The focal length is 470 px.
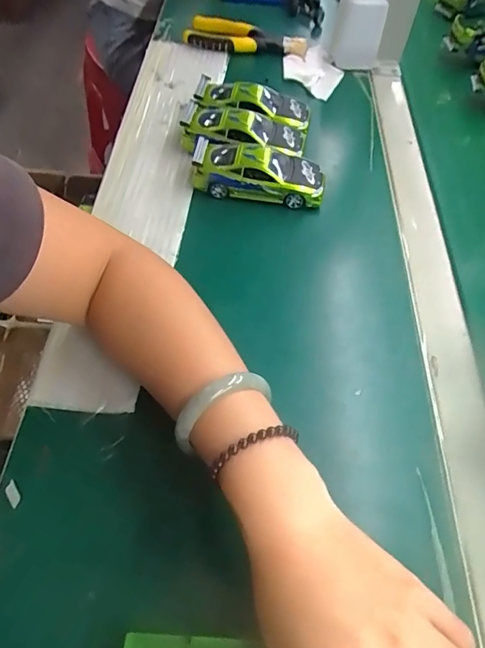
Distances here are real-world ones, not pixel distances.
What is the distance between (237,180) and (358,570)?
13.76 inches

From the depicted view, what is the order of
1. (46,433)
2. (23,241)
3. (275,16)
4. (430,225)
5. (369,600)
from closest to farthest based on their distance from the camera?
(369,600) → (23,241) → (46,433) → (430,225) → (275,16)

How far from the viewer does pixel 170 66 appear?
61.9 cm

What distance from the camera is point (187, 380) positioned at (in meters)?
0.286

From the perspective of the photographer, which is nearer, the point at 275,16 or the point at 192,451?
the point at 192,451

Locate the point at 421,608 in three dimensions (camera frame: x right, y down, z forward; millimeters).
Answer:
(85, 135, 224)

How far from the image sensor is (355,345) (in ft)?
1.245

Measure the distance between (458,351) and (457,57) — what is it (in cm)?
48.7

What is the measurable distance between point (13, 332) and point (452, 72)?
70.1 centimetres

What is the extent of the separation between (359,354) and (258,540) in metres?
0.187

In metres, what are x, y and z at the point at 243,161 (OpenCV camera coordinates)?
(0.001, -0.157, 0.459)

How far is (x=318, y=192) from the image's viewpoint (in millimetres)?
456

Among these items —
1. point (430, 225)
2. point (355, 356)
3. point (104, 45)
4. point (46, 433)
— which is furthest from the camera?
point (104, 45)

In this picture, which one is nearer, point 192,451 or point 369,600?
point 369,600

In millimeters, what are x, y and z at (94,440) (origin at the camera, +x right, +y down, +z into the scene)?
(-103, 81, 330)

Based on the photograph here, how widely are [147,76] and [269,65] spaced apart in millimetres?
164

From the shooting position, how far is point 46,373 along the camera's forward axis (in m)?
0.348

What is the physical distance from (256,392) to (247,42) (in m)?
0.550

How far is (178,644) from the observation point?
0.832 ft

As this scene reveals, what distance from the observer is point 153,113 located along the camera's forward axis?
1.831 feet

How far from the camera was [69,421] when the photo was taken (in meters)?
0.336

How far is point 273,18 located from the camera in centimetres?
70.6

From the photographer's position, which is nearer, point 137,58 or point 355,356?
point 355,356
